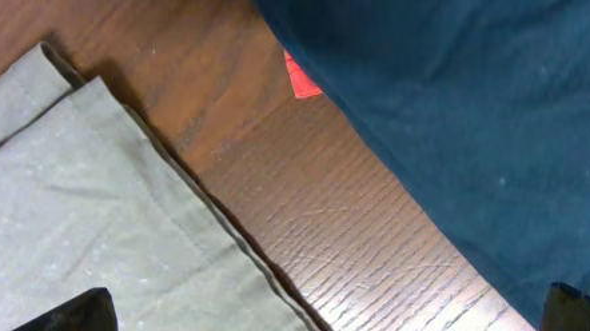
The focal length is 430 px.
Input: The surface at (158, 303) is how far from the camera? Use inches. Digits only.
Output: 9.2
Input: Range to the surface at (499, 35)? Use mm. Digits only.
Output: 195
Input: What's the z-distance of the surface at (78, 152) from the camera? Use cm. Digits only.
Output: 22.7
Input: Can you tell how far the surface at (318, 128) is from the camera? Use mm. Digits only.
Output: 215
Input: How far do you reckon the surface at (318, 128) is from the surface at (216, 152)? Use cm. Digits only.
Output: 5.2
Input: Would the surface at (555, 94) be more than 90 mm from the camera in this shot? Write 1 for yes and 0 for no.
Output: 1
